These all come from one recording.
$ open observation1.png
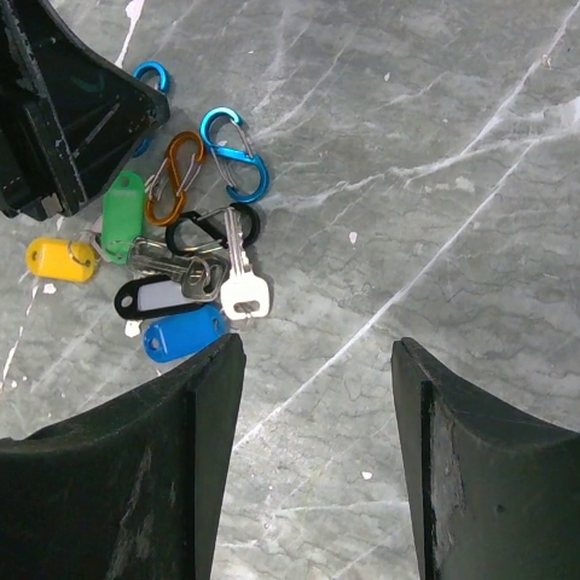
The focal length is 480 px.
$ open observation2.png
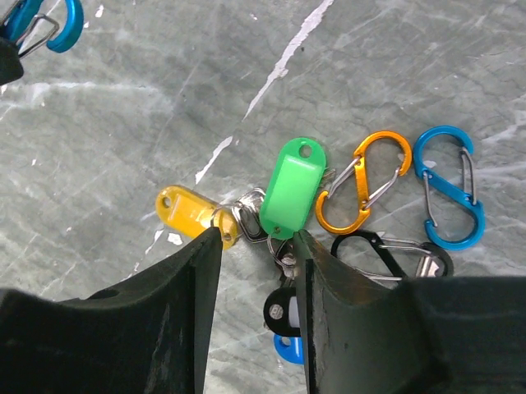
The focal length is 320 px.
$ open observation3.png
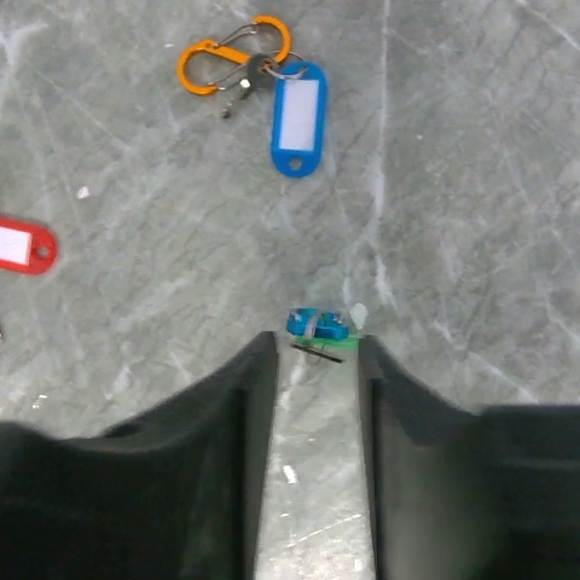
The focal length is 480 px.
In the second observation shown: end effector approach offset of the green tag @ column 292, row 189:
0.6 inches
